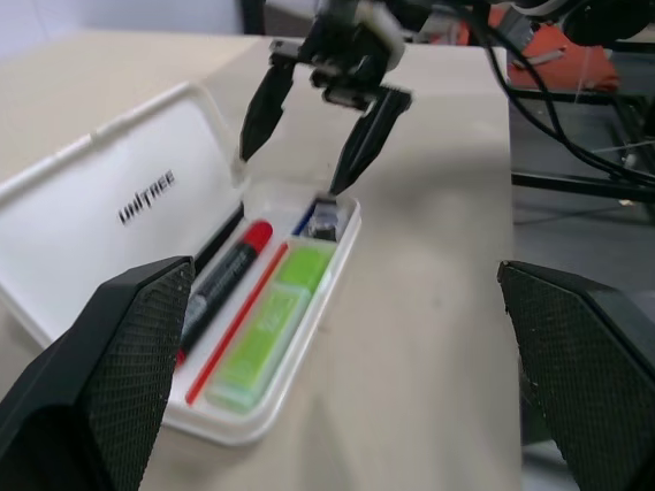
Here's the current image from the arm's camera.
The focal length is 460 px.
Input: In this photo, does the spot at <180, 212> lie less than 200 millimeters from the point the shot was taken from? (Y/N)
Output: N
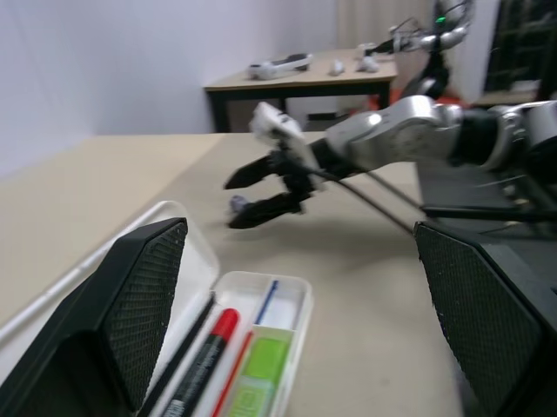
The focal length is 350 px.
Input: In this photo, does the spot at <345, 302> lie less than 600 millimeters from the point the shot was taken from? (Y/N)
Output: Y
